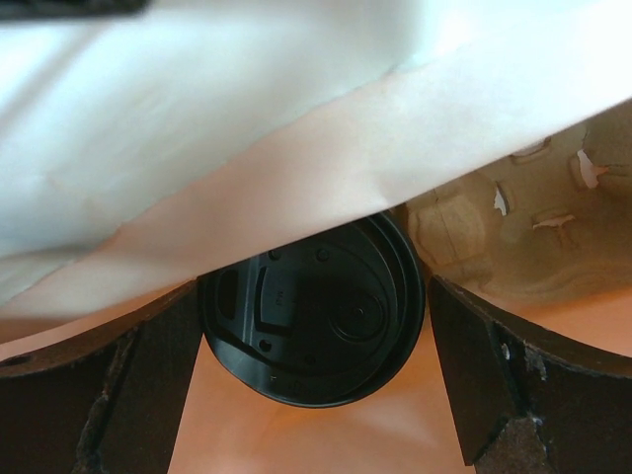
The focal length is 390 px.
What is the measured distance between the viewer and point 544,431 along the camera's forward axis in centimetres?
7.3

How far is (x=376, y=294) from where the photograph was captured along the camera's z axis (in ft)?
0.46

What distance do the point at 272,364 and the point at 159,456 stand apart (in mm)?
49

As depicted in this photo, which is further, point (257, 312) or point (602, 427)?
point (257, 312)

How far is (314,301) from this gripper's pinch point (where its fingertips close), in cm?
0.8

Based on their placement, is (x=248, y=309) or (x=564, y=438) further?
(x=248, y=309)

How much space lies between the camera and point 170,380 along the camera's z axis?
0.366 feet

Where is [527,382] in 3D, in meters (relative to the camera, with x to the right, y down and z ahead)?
(0.042, 0.029, 0.078)

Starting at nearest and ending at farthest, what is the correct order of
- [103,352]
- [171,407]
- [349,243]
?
[103,352], [171,407], [349,243]

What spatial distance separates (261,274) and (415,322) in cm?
5.8

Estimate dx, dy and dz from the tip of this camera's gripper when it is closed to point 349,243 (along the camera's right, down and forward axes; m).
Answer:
(0.011, -0.017, -0.011)

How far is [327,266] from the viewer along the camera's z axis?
0.14m

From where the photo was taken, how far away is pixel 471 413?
0.353 ft

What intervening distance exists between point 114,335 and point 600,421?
0.315ft

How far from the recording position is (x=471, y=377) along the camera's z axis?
0.11 m

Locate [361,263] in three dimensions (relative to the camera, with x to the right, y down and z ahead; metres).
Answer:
(0.014, 0.009, 0.139)

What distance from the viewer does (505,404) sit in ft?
0.29

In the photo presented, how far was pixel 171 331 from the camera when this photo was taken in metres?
0.11

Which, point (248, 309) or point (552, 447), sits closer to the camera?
point (552, 447)

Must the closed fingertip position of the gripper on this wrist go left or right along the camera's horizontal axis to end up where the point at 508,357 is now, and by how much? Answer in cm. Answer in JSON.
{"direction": "right", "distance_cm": 4.4}

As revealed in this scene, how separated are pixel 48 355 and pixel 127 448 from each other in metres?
0.03

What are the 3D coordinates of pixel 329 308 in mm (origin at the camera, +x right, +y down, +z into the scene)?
(3, 26, 142)

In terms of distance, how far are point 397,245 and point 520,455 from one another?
7.3 centimetres

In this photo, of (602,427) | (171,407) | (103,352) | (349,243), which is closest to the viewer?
(602,427)

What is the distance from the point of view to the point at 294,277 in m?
0.14
